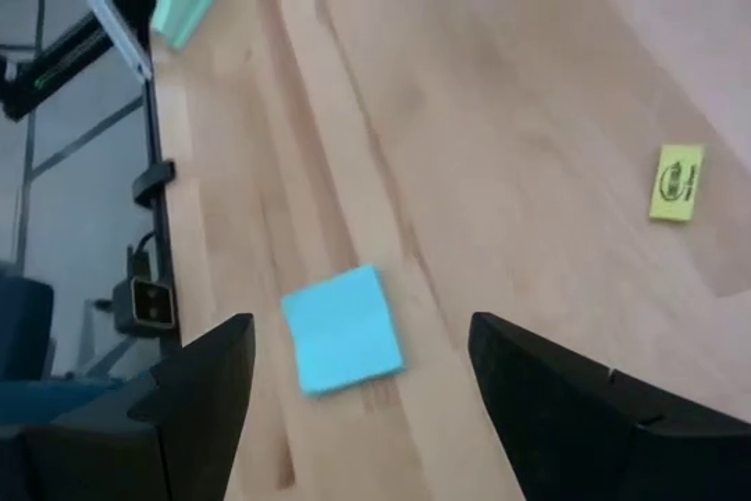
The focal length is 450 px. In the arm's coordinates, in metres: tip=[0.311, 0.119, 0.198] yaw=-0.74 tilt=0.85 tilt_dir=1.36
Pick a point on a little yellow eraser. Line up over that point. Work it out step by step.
Little yellow eraser: pixel (682, 157)
Going straight down, the gripper lands at: (500, 380)
Error right in the image: about 0.118 m
Error up in the image: about 0.123 m
Image right, in the arm's axes = (cos(yaw), sin(yaw)) = (cos(-0.74), sin(-0.74)) = (0.738, -0.674)
Image up, in the arm's axes = (-sin(yaw), cos(yaw)) = (0.674, 0.738)
Move = error right * image right + error up * image up = 0.118 * (0.738, -0.674) + 0.123 * (0.674, 0.738) = (0.170, 0.011) m
Goal = tip + move = (0.311, 0.119) + (0.170, 0.011) = (0.481, 0.130) m
Distance to move = sqrt(0.170^2 + 0.011^2) = 0.170 m
Lined up before moving (within 0.02 m)? 0.170 >= 0.02, so no
